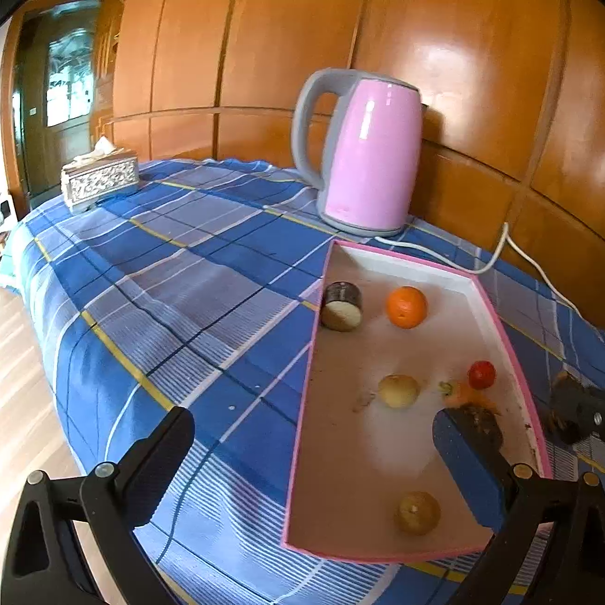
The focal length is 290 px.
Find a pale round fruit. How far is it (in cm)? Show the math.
Location: (399, 391)
Edge pixels: (396, 409), (401, 374)
Size in pixels = √((401 − 396)² + (409 − 374)²) = 35 px
True size ≈ 2.4 cm
Depth = focal length × true size ÷ size in pixels = 290 × 2.4 ÷ 35 = 19.9 cm
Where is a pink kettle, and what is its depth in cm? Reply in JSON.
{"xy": [371, 154], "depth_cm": 32.0}
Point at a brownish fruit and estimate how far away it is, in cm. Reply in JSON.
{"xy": [418, 512], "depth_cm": 12.1}
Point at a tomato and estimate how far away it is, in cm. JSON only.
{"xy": [481, 375], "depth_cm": 20.6}
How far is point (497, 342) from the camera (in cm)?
24.1
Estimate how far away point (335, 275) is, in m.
0.301
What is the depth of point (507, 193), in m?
0.393
